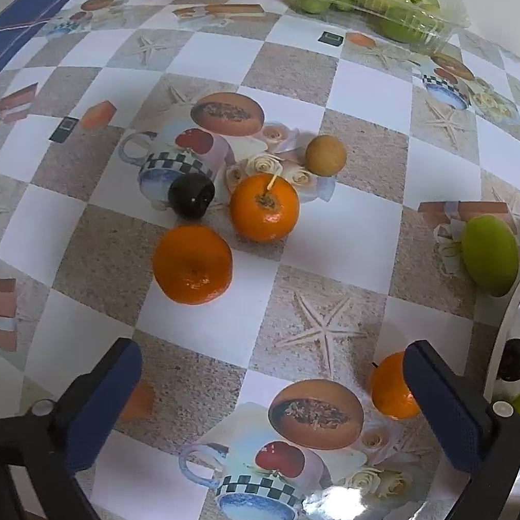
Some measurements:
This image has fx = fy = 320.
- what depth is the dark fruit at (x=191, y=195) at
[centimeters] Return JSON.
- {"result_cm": 16.9}
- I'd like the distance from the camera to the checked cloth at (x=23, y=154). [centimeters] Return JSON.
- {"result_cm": 19.6}
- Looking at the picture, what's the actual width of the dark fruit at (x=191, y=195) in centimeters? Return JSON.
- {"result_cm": 2.5}
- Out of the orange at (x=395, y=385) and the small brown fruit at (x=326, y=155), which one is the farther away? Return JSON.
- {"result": "small brown fruit"}
